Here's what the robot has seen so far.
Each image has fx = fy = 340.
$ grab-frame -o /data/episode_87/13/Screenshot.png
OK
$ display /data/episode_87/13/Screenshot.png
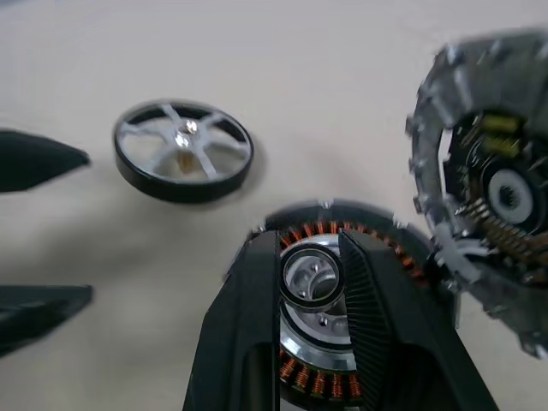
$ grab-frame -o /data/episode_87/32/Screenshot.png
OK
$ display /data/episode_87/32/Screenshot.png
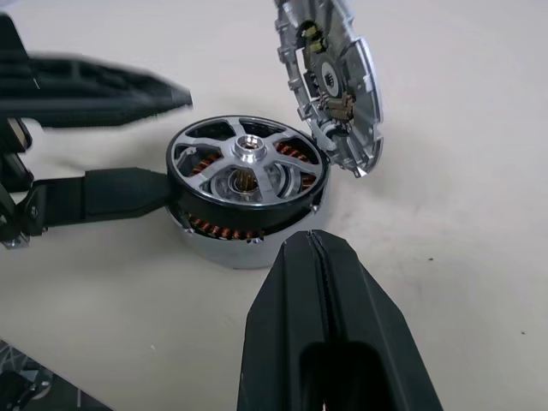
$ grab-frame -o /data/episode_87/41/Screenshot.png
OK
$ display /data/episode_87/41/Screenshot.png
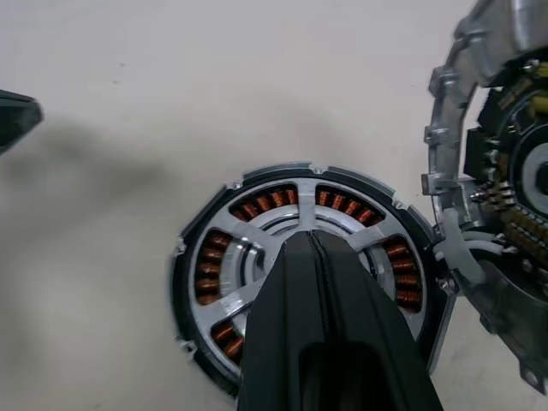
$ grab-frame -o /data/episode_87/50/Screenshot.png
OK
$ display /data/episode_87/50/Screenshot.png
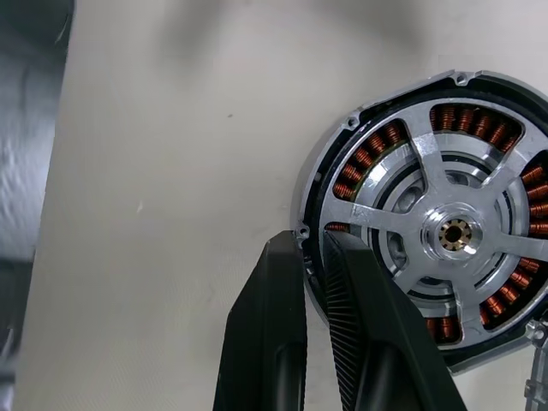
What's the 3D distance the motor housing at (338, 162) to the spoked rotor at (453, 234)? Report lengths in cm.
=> Approximately 4.4 cm.
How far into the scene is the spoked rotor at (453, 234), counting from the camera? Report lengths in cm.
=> Approximately 11.0 cm.
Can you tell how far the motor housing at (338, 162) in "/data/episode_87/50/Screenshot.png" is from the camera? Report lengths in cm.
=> Approximately 11.3 cm.
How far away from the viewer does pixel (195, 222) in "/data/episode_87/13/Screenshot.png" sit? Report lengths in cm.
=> Approximately 19.4 cm.
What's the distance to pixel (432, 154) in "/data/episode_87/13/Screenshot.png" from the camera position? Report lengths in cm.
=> Approximately 12.6 cm.
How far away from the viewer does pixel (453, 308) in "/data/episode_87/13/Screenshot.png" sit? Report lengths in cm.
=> Approximately 12.6 cm.
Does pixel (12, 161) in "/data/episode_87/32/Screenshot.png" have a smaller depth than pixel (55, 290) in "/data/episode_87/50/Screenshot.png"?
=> No.
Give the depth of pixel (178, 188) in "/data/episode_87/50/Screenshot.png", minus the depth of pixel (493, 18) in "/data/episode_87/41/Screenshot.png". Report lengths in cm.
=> 4.2 cm.
